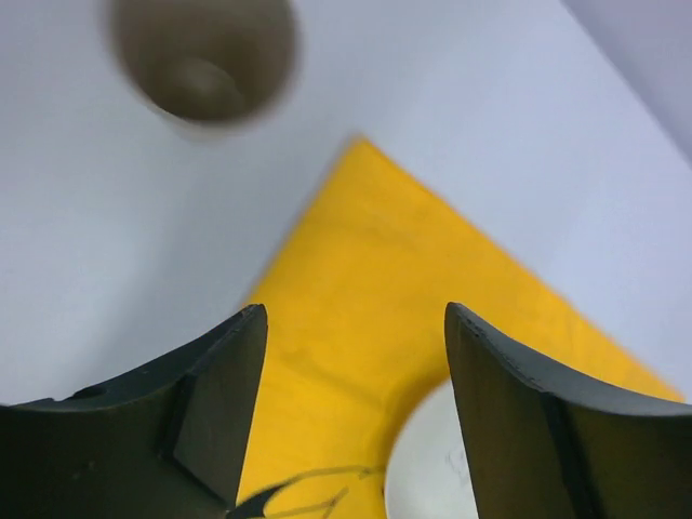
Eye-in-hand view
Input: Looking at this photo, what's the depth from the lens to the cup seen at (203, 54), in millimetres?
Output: 300 millimetres.
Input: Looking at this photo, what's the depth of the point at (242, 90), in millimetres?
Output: 315 millimetres.
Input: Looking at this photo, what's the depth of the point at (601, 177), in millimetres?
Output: 452 millimetres.
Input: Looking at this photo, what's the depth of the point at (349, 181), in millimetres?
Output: 352 millimetres.
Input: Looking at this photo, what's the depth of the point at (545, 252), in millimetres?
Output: 432 millimetres.
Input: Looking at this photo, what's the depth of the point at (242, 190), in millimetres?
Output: 324 millimetres.
